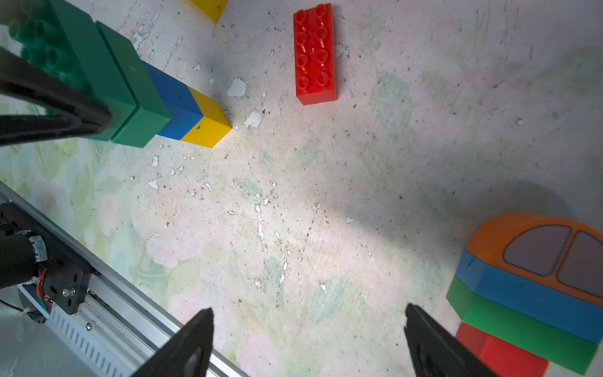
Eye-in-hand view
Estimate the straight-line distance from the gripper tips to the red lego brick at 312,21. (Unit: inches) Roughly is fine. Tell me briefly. The red lego brick at 312,21 sits 8 in from the gripper's fingertips.
